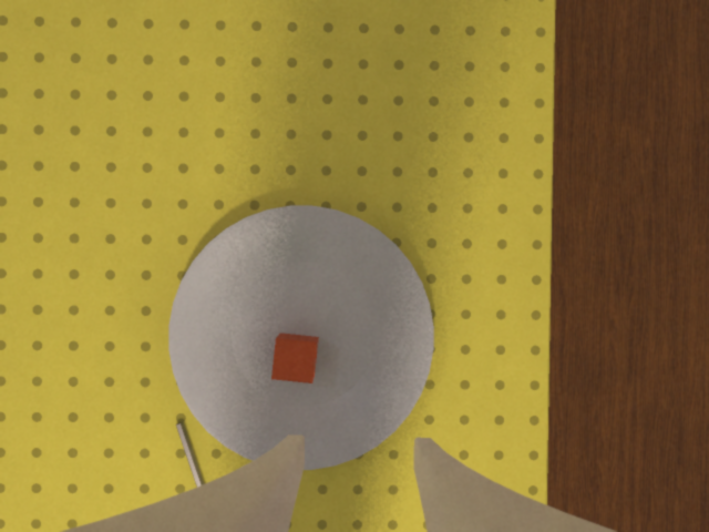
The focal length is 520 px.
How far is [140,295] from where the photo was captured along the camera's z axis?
0.440 metres

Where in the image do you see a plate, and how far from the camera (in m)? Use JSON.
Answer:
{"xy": [305, 296], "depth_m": 0.438}

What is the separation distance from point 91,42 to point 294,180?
0.670ft

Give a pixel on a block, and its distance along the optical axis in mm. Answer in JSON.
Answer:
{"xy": [295, 358], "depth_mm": 406}

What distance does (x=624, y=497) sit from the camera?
3.492 ft

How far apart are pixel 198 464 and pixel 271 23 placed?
378 millimetres

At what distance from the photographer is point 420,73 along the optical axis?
442mm

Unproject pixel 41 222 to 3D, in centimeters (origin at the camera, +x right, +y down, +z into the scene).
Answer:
(-26.3, -3.7, 43.7)

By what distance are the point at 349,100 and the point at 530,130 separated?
156mm

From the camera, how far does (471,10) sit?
44.3 cm

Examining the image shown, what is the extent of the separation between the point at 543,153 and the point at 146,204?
33.9cm

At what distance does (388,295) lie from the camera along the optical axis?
433 millimetres

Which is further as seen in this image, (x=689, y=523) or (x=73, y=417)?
(x=689, y=523)

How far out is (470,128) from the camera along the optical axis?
0.444 meters

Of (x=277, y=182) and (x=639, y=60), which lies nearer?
(x=277, y=182)

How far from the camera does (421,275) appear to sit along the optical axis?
1.458 feet

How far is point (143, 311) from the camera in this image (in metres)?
0.440

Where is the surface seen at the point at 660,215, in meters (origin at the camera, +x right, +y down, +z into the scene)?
(0.623, -0.102, 1.060)
